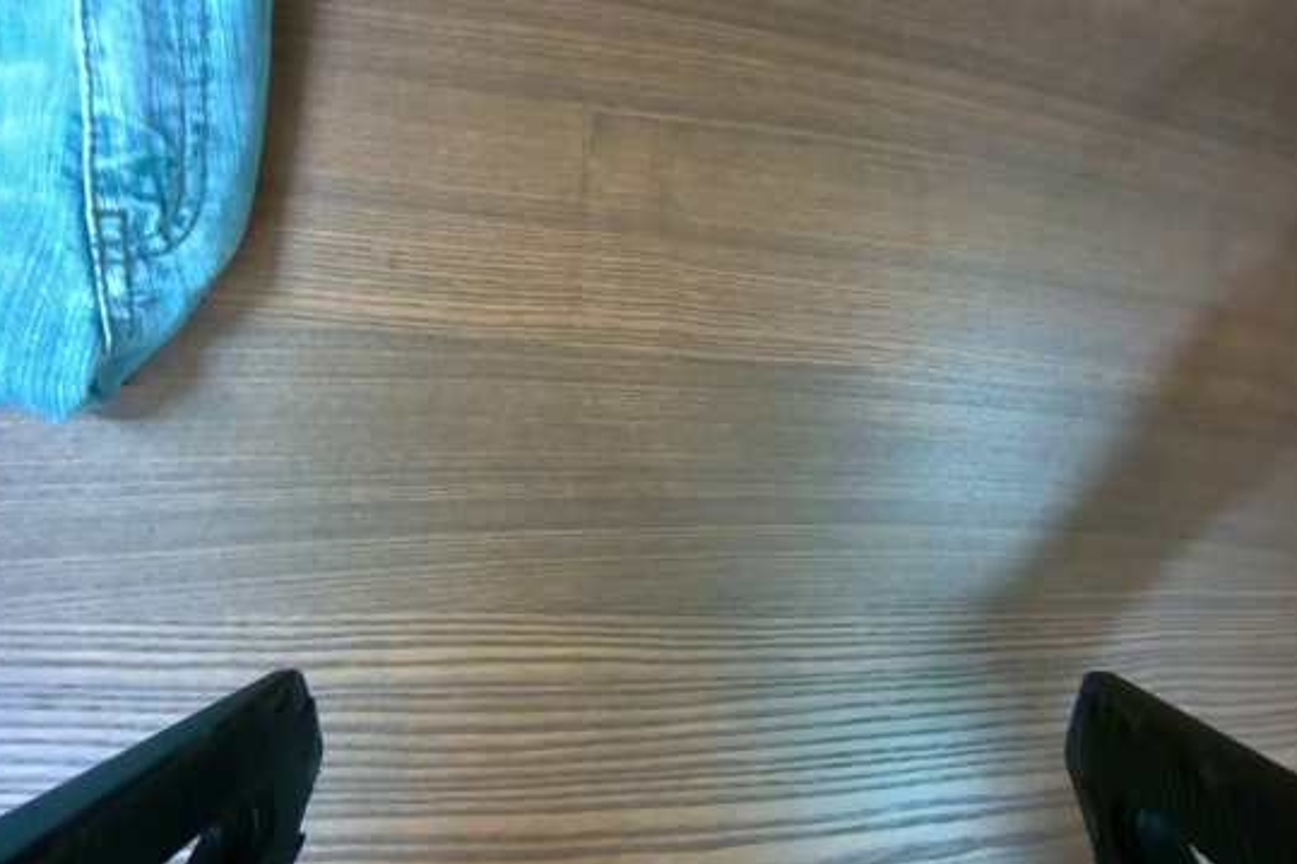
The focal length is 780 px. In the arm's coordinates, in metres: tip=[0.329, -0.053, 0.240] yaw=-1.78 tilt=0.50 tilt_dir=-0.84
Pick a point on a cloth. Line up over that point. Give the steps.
Cloth: at (97, 95)
Spot straight below the gripper: (516, 478)
Offset right in the picture ≈ -0.132 m
Offset up in the picture ≈ 0.129 m
Picture right, in the arm's axes = (cos(yaw), sin(yaw)) = (cos(-1.78), sin(-1.78)) = (-0.208, -0.978)
Picture up, in the arm's axes = (-sin(yaw), cos(yaw)) = (0.978, -0.208)
Move = offset right * picture right + offset up * picture up = -0.132 * (-0.208, -0.978) + 0.129 * (0.978, -0.208) = (0.154, 0.102) m
New position = tip + move = (0.329, -0.053) + (0.154, 0.102) = (0.483, 0.049) m
Distance to move = sqrt(0.154^2 + 0.102^2) = 0.185 m
Already lined up (within 0.02 m)? 0.185 >= 0.02, so no
